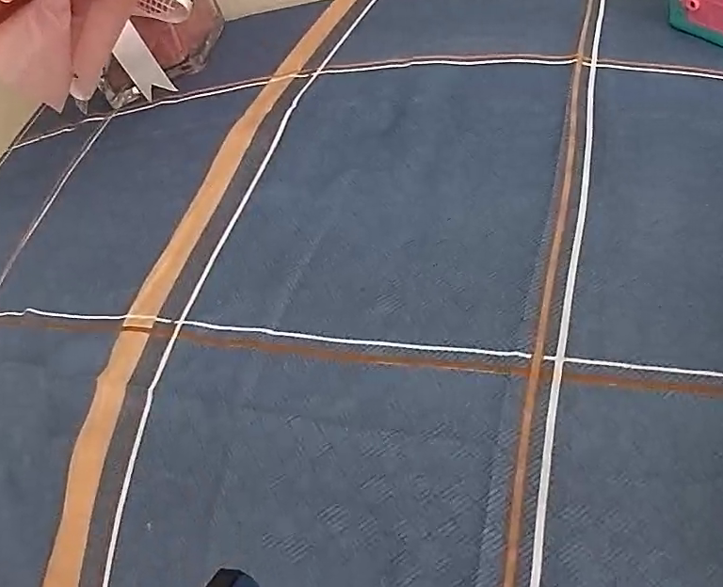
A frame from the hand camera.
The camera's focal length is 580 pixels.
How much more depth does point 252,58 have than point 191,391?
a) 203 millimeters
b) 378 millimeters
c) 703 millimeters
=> a
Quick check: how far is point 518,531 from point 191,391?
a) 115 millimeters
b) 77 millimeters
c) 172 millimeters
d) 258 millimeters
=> c
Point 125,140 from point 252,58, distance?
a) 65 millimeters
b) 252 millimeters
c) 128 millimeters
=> c
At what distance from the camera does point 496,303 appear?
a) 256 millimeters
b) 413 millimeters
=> a
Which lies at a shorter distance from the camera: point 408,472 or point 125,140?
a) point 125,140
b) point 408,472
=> b
